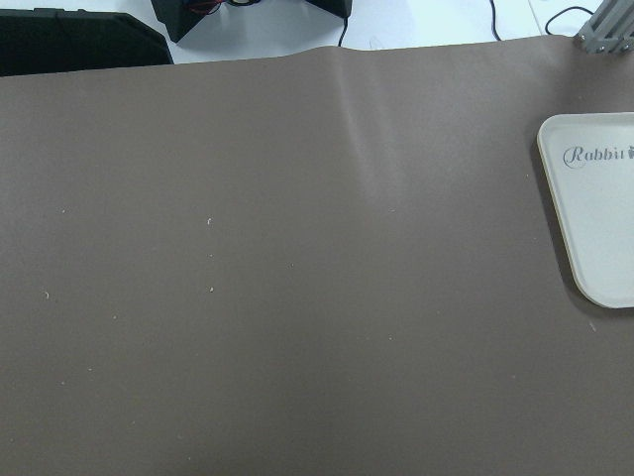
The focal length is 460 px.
(1) quick check: point 306,20 or point 475,326 closer to cam?
Solution: point 475,326
(2) quick check: point 50,275 or point 391,113 closer to cam?
Solution: point 50,275
(3) Give me the range from the camera to point 198,121. Answer in inches. Leave out the unit.
Solution: 20.1
(4) Tell me the distance from the viewpoint to point 286,212. Answer in inches. Leave out the unit.
Solution: 18.8
(5) Is point 89,136 at less than 8.2 inches from the camera? True or false?
Solution: False.
